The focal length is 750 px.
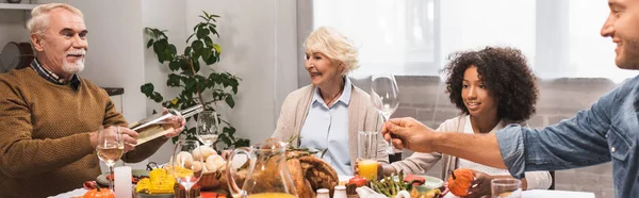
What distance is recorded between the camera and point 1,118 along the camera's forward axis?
286 centimetres

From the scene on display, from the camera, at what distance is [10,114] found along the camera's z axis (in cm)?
286

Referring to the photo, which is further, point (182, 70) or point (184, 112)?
point (182, 70)

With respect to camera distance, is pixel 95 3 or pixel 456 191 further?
pixel 95 3

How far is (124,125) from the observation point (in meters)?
3.26

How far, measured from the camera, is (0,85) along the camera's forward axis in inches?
117

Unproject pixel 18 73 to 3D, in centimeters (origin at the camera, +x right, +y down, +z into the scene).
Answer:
(-123, -10, 304)

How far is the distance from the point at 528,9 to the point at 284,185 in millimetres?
2792

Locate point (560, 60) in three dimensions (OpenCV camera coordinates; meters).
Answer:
(1.32, -0.21, 4.08)

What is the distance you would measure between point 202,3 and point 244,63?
19.3 inches

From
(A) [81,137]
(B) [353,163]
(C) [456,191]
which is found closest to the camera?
(C) [456,191]

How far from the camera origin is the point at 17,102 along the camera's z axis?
9.59ft

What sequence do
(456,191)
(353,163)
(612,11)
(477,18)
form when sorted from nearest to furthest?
1. (612,11)
2. (456,191)
3. (353,163)
4. (477,18)

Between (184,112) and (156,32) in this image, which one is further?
(156,32)

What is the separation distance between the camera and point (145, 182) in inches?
92.0

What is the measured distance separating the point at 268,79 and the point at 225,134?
0.47 meters

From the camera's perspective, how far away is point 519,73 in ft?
10.1

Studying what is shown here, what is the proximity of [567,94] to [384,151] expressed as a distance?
1.32 metres

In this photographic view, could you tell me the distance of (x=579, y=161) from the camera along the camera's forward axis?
6.59 feet

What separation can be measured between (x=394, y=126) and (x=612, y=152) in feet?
2.08

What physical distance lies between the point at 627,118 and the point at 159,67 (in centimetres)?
352

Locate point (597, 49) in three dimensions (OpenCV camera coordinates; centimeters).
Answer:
(148, -26, 397)

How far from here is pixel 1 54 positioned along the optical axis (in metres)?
4.59
